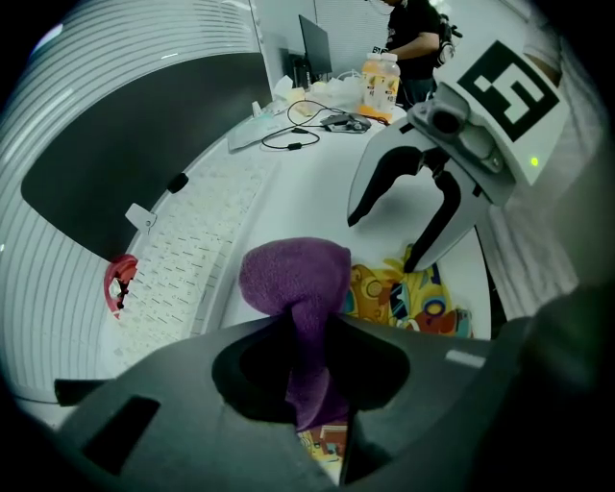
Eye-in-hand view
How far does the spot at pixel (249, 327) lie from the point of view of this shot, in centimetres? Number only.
7.2

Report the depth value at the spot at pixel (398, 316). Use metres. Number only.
0.113

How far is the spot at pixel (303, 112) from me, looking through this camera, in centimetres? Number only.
38.3

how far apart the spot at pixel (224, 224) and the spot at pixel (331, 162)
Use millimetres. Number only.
196

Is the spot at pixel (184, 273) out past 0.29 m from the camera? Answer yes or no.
No

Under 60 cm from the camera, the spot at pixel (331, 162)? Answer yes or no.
Yes

